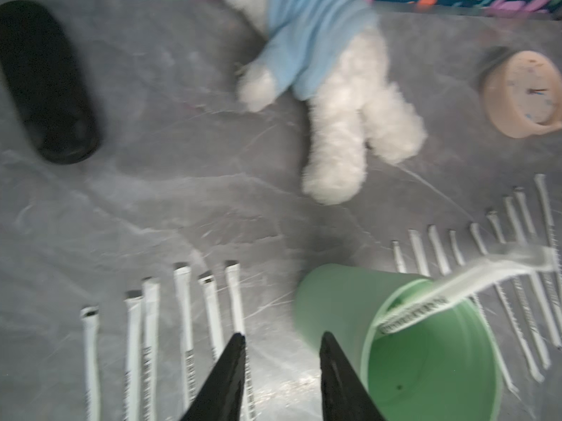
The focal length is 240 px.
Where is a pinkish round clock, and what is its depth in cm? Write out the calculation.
Pixel: (523, 94)
Edge pixels: (507, 57), (542, 134)
Size in pixels = sqrt((542 - 507)^2 + (134 - 57)^2) = 85 px
Actual size: about 12.7 cm
Distance = focal length * actual size / size in pixels = 240 * 12.7 / 85 = 35.9 cm
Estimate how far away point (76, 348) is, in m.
0.24
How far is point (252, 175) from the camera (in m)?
0.30
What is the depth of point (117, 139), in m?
0.27
